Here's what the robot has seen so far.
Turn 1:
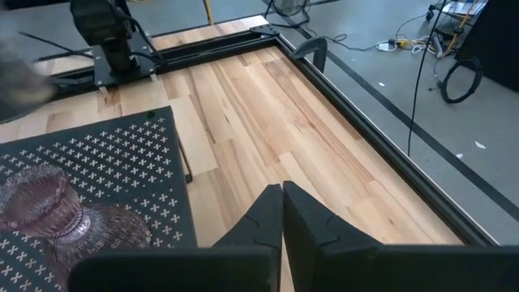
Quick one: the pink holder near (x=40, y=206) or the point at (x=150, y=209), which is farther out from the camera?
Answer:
point at (x=150, y=209)
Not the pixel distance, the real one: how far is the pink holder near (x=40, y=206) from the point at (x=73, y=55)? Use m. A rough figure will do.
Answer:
0.69
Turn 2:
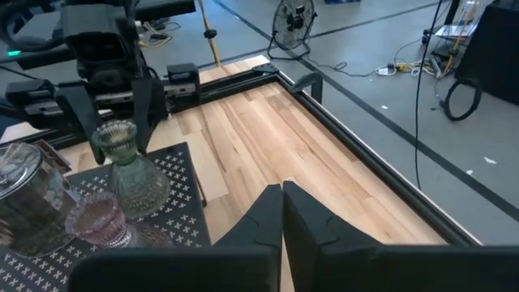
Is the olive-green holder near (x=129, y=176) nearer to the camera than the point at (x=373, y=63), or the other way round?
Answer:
olive-green holder near (x=129, y=176)
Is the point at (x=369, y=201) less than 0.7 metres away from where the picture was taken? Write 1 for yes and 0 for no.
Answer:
1
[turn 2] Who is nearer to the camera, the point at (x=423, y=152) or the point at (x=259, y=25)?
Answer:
point at (x=423, y=152)
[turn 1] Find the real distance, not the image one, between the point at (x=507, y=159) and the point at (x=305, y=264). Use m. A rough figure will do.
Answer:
1.98
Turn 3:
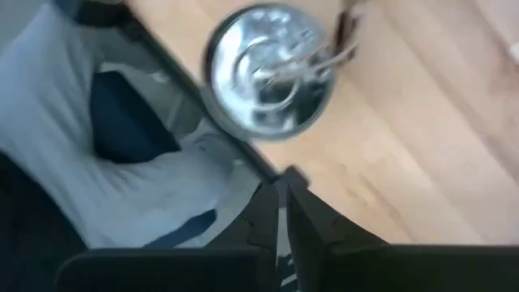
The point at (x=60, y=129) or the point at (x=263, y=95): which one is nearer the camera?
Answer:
point at (x=263, y=95)
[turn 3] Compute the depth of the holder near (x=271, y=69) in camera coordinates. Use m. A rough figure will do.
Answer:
0.14
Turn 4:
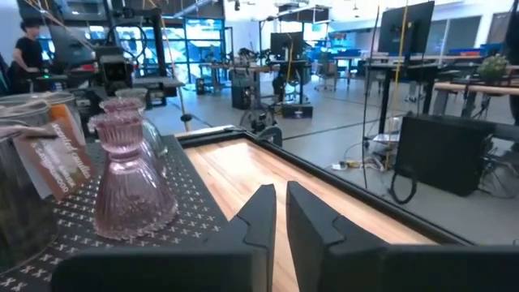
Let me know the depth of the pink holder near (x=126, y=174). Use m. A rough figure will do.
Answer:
0.21
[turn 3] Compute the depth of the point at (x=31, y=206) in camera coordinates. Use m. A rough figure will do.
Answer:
0.53
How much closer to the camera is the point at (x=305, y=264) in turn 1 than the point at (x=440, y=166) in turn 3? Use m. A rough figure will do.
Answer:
0.15
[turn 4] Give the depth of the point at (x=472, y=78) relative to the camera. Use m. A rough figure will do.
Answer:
2.11
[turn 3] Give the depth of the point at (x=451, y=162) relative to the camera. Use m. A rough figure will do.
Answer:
0.22
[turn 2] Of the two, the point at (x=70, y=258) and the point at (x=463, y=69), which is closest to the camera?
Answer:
point at (x=70, y=258)
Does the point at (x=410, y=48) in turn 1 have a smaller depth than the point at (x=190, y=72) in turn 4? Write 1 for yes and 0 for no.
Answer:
1
